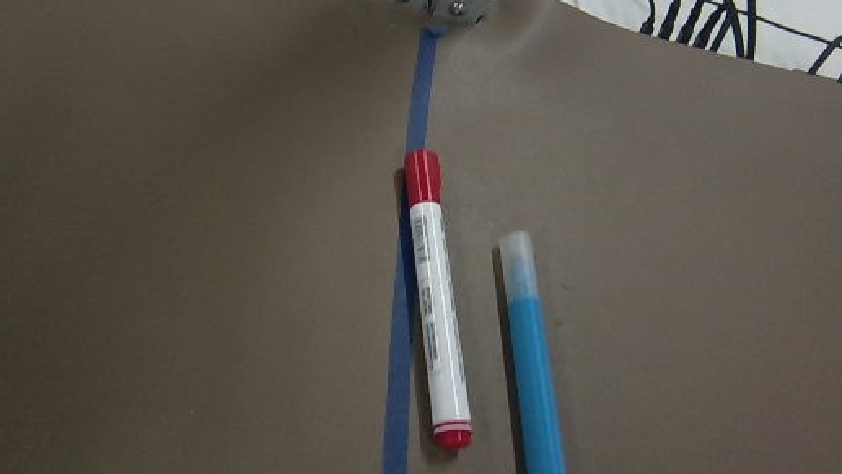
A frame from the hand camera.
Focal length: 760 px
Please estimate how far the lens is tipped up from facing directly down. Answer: 34°
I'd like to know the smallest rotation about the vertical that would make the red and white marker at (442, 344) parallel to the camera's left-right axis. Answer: 85°
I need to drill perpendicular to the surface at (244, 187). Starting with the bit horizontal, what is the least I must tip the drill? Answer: 90°
